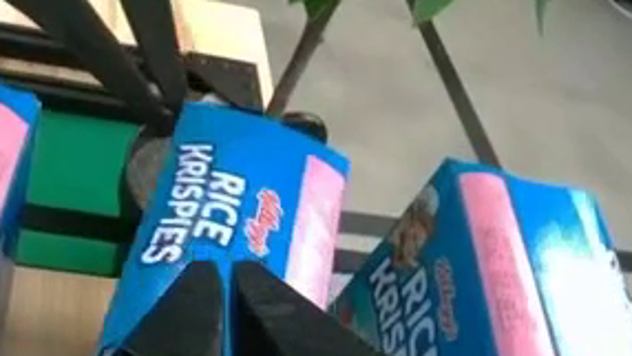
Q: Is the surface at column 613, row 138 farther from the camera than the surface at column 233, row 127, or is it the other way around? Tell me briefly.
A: Probably the surface at column 613, row 138.
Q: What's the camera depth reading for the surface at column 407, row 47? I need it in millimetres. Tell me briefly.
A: Roughly 2452 mm from the viewpoint.
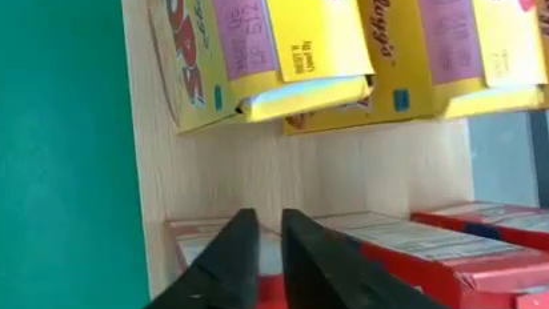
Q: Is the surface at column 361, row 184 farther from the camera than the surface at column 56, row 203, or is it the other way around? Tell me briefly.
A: Probably the surface at column 56, row 203.
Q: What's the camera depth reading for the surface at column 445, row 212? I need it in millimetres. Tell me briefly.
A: Roughly 247 mm from the viewpoint.
